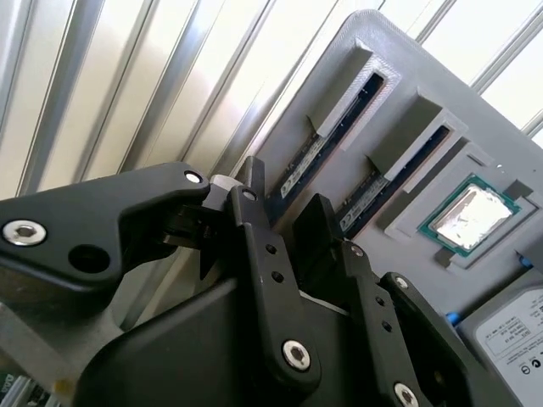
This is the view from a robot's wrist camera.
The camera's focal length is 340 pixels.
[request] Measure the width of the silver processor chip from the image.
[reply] roughly 1.3 in
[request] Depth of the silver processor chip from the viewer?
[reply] roughly 6.5 in
